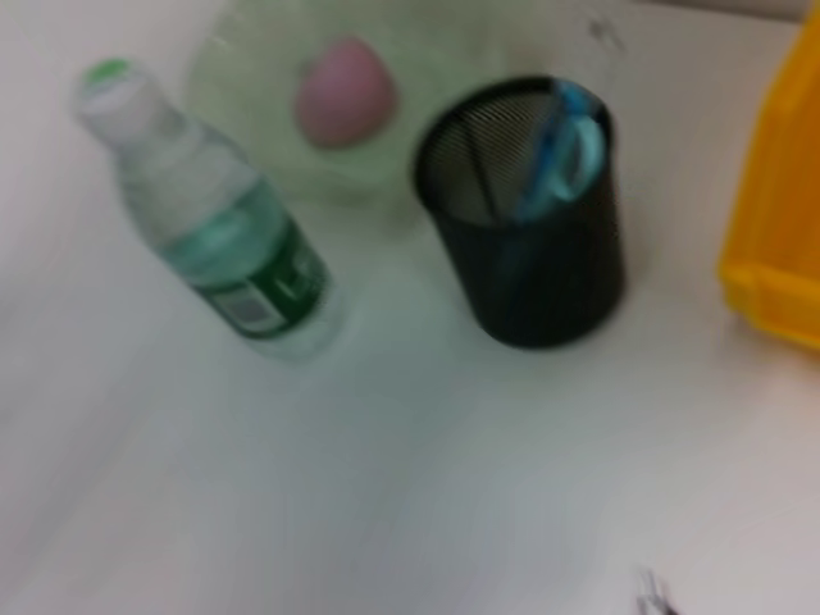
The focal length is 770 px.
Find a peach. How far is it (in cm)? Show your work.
Position in the image: (344, 90)
Edge pixels: (304, 133), (383, 64)
Apparent span = √((383 - 304)² + (133 - 64)²) = 105 px
Physical span ≈ 6.5 cm
Depth = focal length · physical span / apparent span = 770 · 6.5 / 105 = 47.7 cm
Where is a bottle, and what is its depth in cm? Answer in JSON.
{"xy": [219, 218], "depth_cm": 33.0}
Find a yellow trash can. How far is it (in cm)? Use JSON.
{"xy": [775, 245], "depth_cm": 33.3}
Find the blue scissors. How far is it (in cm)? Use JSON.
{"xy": [564, 146], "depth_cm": 32.1}
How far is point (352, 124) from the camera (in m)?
0.464
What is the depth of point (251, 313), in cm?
37.3
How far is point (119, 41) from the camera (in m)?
0.635
